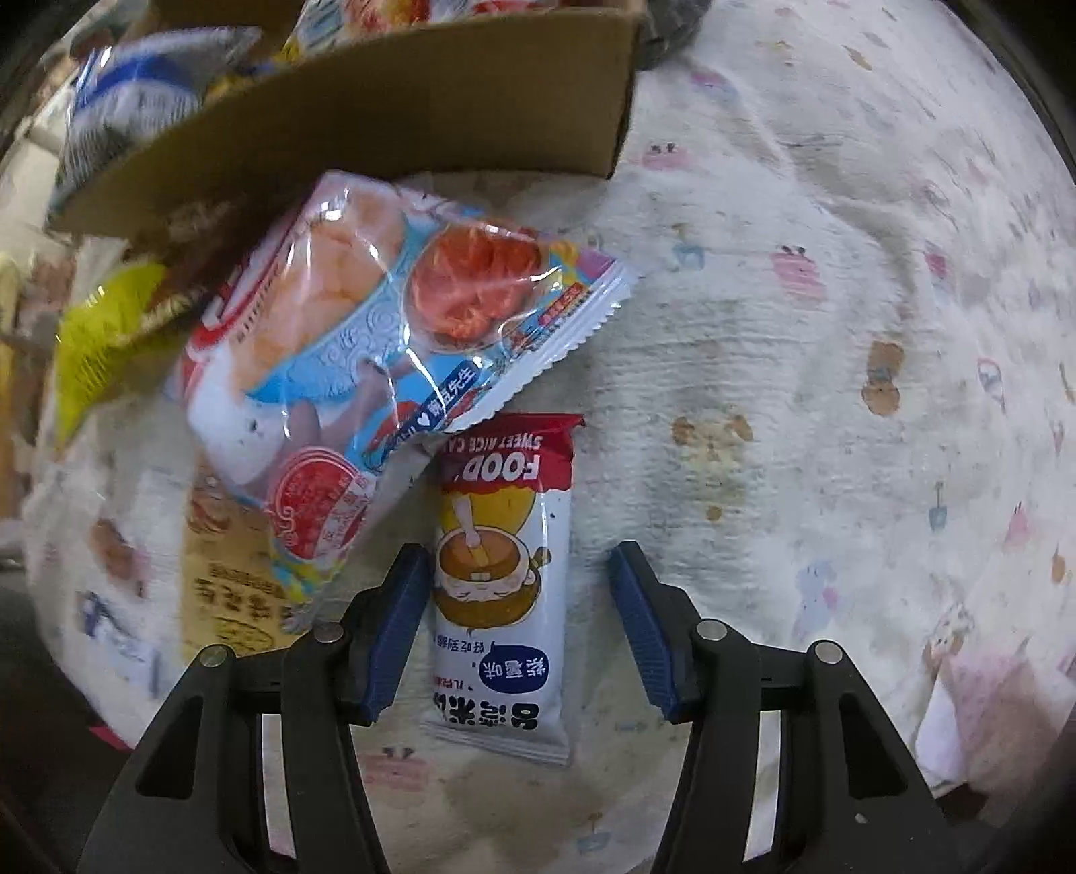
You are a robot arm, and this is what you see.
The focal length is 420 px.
The rice cake packet @ (x=501, y=592) width?
A. 0.070 m
B. 0.034 m
Answer:
B
